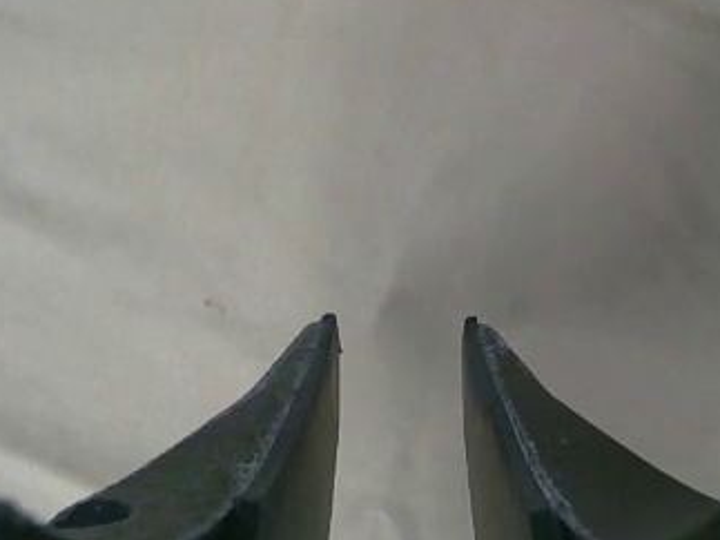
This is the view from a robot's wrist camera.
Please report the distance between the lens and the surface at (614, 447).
roughly 9.4 cm
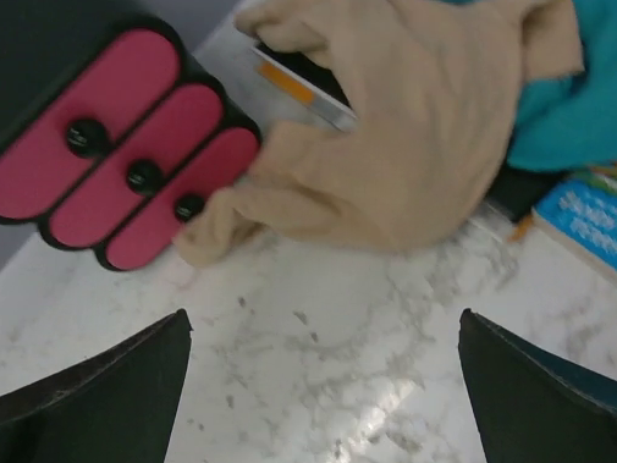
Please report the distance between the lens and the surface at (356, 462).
roughly 33.4 cm
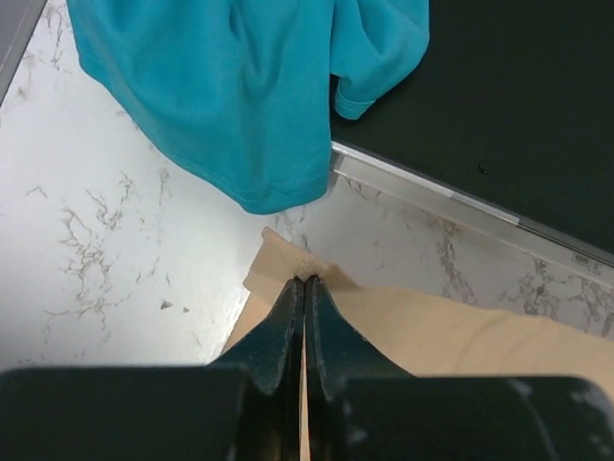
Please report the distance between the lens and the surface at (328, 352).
roughly 8.7 cm
